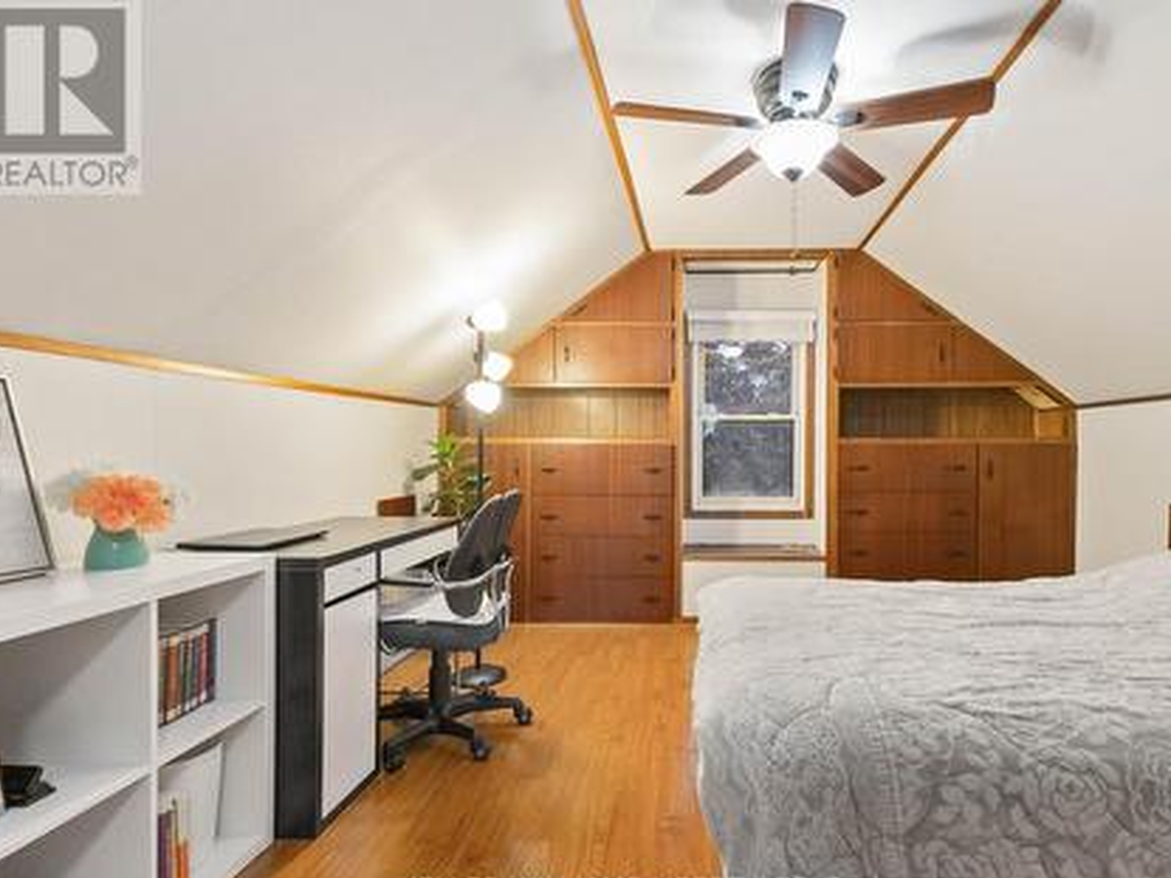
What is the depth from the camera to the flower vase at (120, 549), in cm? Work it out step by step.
Opposite edges: (84, 552), (149, 552)
Actual size parallel to the image plane ≈ 16.4 cm
Size in the image = 149 − 84 = 65 px
Focal length ≈ 710 px
Depth = focal length × actual size / size in the image = 710 × 16.4 / 65 = 179.1 cm
